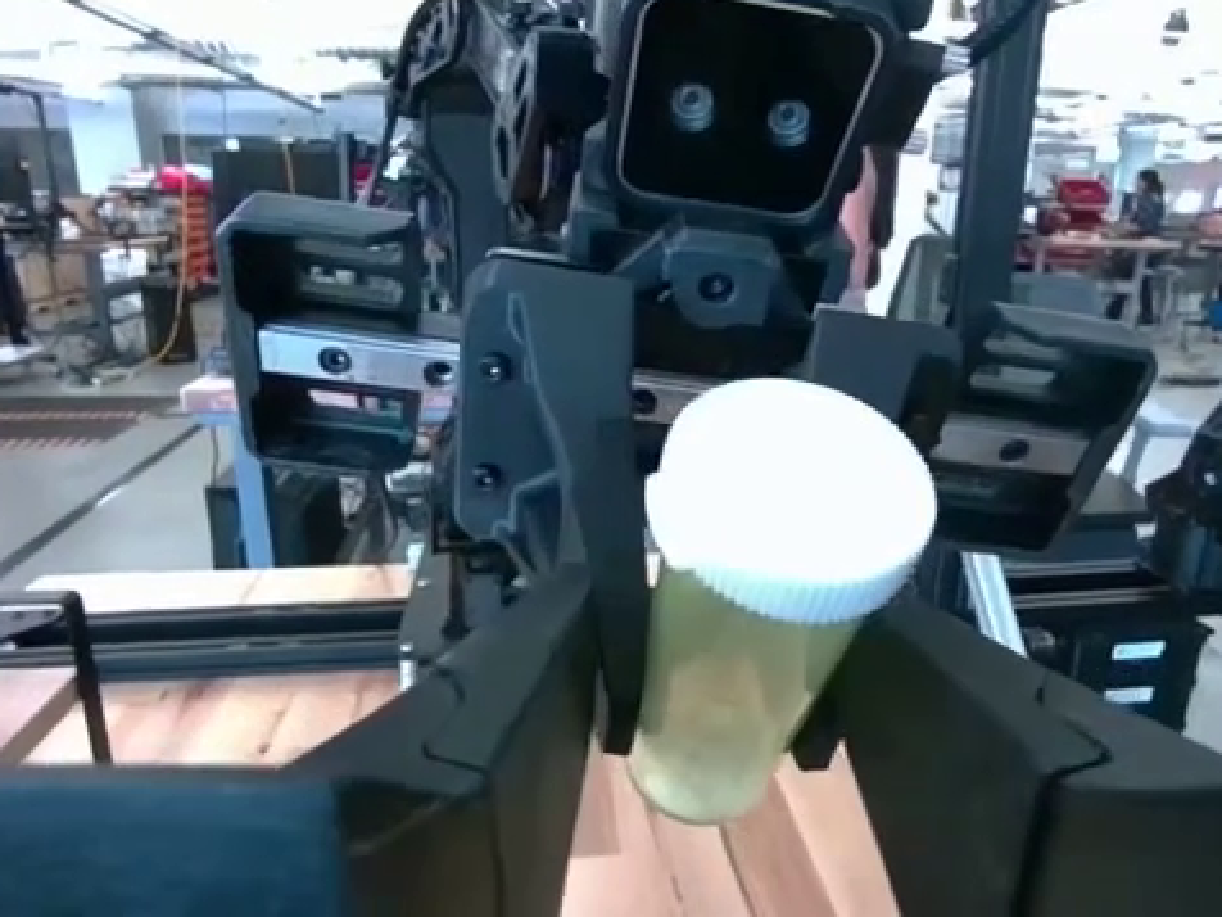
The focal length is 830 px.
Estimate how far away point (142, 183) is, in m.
4.117
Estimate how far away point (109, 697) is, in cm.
56.4
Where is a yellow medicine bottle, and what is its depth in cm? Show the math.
Pixel: (789, 491)
Edges: (652, 535), (839, 658)
Span in the image = √((839 - 652)² + (658 - 535)²) = 224 px
True span ≈ 2.4 cm
Distance from the camera = focal length · true span / span in the image = 830 · 2.4 / 224 = 8.9 cm
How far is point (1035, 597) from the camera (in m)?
0.679
